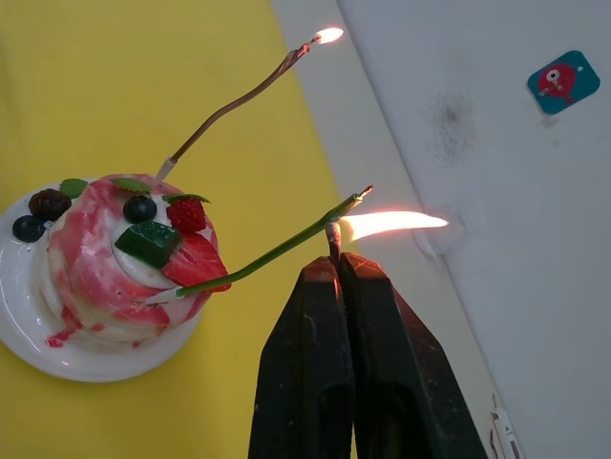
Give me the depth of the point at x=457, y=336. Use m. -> Depth: 0.569 metres.
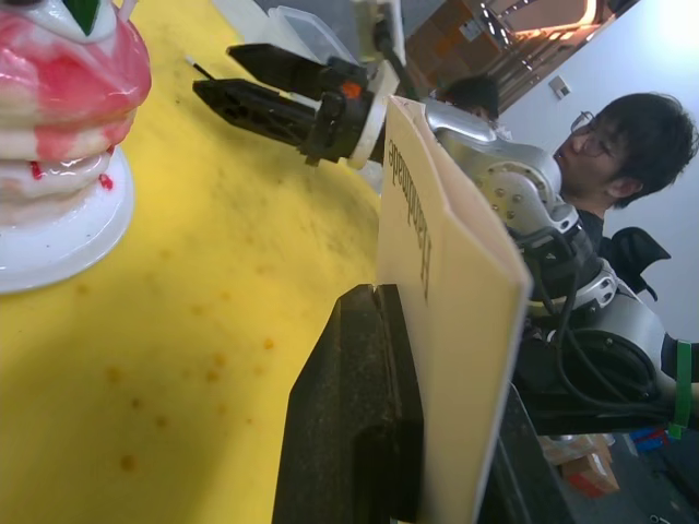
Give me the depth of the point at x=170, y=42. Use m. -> Depth: 0.304 metres.
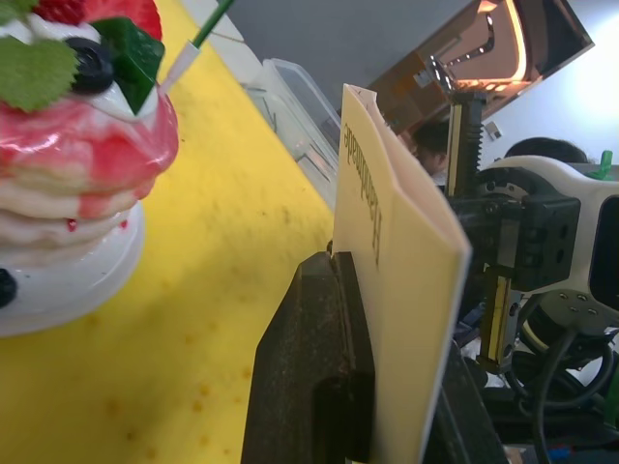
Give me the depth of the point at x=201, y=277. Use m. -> Depth: 0.212 metres.
